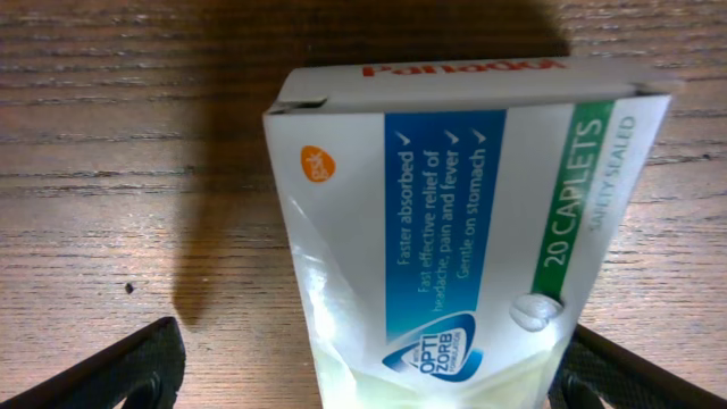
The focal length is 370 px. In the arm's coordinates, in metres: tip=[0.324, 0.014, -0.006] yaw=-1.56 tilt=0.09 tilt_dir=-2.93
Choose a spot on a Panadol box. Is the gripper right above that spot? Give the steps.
Panadol box: at (458, 165)
Spot straight below the gripper: (361, 315)
Offset right in the picture ≈ 0.012 m
Offset up in the picture ≈ 0.058 m
Picture right, in the arm's axes = (cos(yaw), sin(yaw)) = (cos(-1.56), sin(-1.56)) = (0.011, -1.000)
Picture up, in the arm's axes = (-sin(yaw), cos(yaw)) = (1.000, 0.011)
Move = offset right · picture right + offset up · picture up = 0.012 · (0.011, -1.000) + 0.058 · (1.000, 0.011) = (0.058, -0.011) m
Goal = tip + move = (0.324, 0.014) + (0.058, -0.011) = (0.382, 0.003) m
Distance to move = √(0.058² + (-0.011)²) = 0.059 m
Lined up (within 0.02 m)? 0.059 ≥ 0.02, so no
